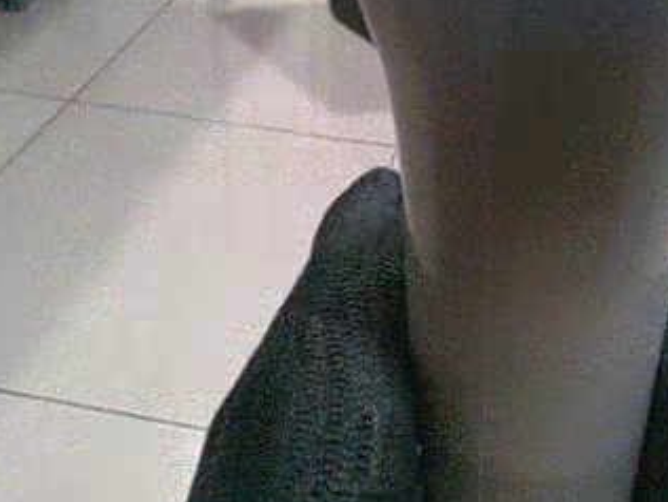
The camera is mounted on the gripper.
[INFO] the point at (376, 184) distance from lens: 80 millimetres
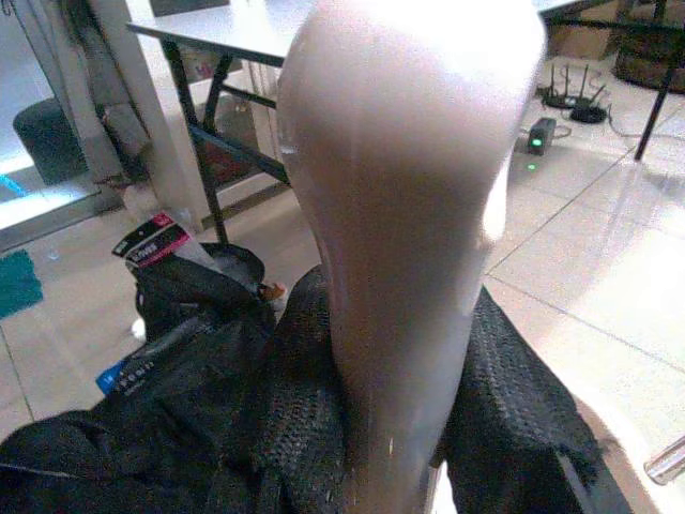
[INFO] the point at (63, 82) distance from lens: 1309 millimetres
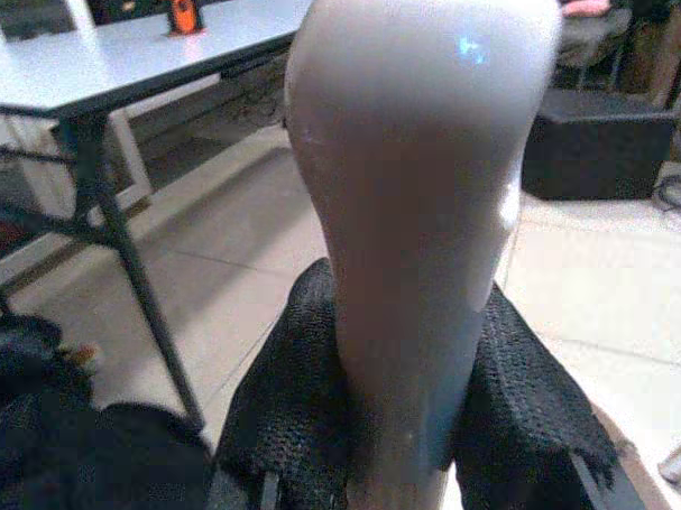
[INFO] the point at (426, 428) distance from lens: 64 millimetres
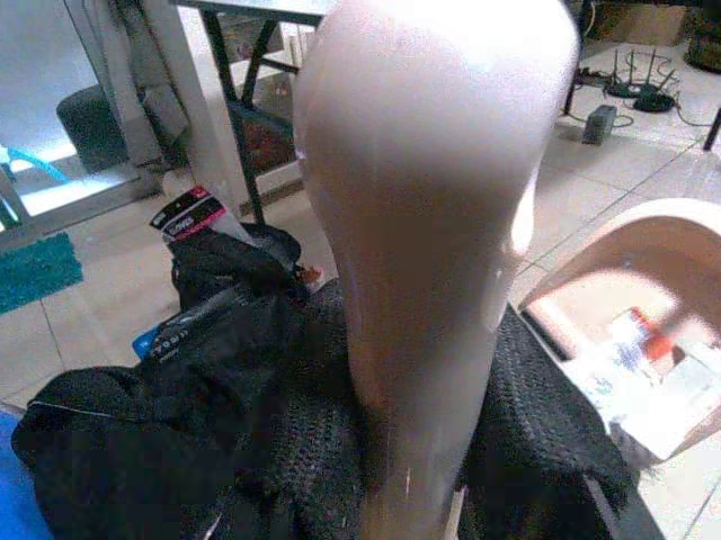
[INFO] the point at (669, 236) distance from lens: 526 millimetres
